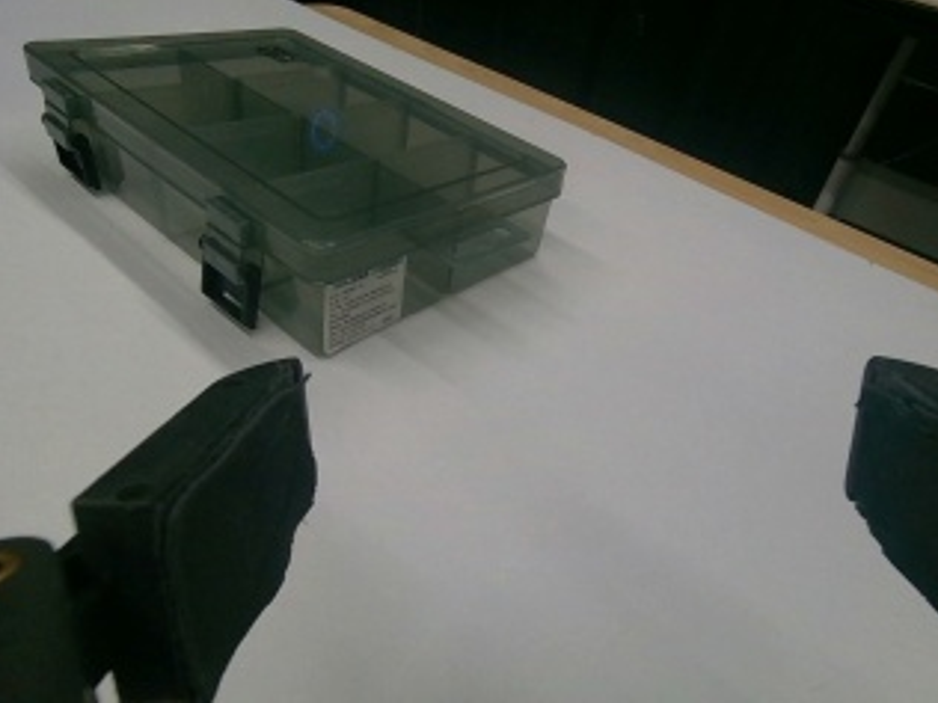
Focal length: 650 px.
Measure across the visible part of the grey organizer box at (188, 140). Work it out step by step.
Actual size ≈ 21.4 cm
Endpoints: (27, 64), (481, 278)
Apparent size = √((481 - 27)² + (278 - 64)²) = 502 px
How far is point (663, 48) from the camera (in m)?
1.734
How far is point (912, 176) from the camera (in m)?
1.567
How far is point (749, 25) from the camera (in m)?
1.775
